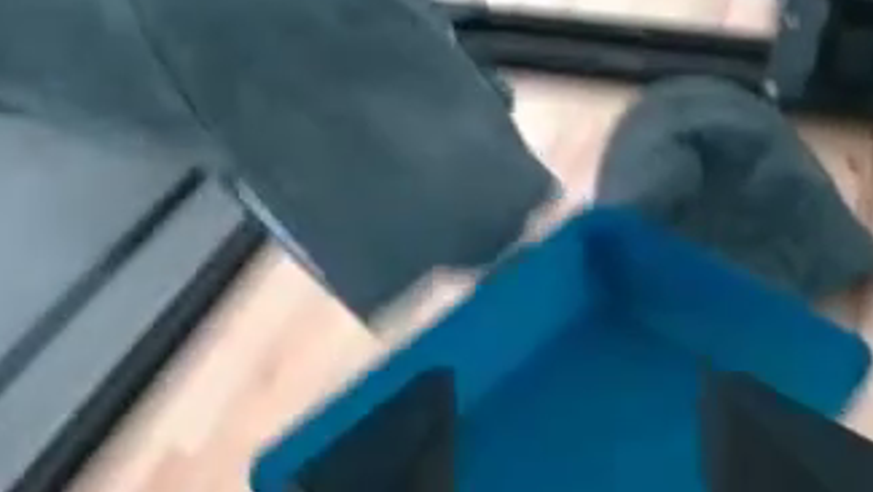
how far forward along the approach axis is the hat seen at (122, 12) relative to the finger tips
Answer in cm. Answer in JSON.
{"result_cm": 8.3}

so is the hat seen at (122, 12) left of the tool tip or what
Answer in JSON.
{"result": true}

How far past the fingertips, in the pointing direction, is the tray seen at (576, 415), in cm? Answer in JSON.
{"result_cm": 32.8}

